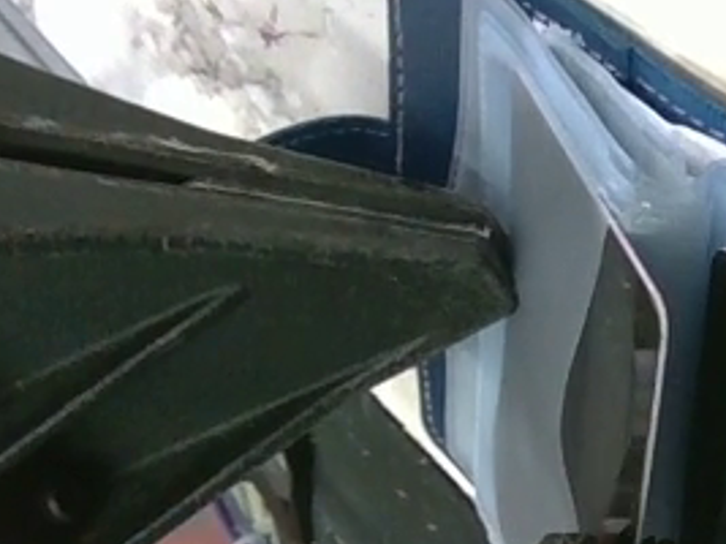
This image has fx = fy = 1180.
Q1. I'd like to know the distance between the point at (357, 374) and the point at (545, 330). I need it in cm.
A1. 2.8cm.

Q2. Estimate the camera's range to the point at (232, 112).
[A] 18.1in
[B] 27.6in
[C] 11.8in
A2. C

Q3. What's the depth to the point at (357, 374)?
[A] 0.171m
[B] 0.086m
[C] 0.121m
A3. A

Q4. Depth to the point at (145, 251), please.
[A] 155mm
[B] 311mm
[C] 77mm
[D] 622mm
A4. A

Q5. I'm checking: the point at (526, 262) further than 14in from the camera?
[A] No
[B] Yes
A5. A

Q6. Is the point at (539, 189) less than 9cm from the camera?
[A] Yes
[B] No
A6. B

